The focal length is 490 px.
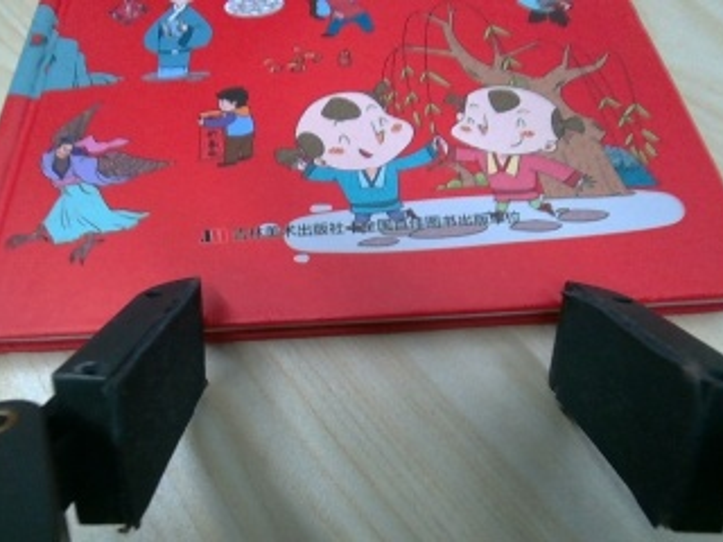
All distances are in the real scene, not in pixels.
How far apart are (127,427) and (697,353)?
73 mm

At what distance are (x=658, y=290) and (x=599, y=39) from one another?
7.4 cm

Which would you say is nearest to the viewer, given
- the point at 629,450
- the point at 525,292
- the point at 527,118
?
the point at 629,450

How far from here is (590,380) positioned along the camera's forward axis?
0.261 ft

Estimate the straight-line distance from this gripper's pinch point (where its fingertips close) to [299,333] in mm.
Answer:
19

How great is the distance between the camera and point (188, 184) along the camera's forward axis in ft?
0.334

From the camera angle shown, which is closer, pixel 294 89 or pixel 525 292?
pixel 525 292

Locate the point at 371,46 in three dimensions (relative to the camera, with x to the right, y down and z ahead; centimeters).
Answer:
(0.2, -5.9, 12.9)

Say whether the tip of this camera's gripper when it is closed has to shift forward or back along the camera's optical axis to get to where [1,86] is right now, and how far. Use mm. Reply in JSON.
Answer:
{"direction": "forward", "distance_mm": 28}

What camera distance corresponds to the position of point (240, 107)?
0.115m

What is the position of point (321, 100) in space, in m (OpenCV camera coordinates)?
(-0.010, -0.041, 0.117)

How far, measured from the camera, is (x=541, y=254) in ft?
0.319

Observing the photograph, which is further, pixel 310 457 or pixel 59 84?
pixel 59 84

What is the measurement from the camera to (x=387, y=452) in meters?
0.098

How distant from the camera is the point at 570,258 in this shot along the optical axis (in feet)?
0.319

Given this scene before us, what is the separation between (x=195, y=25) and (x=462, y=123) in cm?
8.1

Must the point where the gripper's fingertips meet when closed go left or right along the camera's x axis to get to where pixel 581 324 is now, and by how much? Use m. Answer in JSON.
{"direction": "right", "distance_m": 0.034}

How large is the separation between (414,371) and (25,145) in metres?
0.103

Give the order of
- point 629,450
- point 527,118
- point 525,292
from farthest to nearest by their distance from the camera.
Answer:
point 527,118
point 525,292
point 629,450

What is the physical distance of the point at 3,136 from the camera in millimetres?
110

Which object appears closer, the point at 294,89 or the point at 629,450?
the point at 629,450

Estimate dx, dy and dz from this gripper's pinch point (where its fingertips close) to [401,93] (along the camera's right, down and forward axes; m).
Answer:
(0.008, -0.049, 0.006)

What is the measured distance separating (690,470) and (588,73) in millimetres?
97

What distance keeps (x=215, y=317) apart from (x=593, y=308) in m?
0.064

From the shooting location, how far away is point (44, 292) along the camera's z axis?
9.0 cm

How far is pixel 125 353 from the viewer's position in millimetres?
61

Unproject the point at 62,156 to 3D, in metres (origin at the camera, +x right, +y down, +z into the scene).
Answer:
(-0.068, -0.026, 0.106)
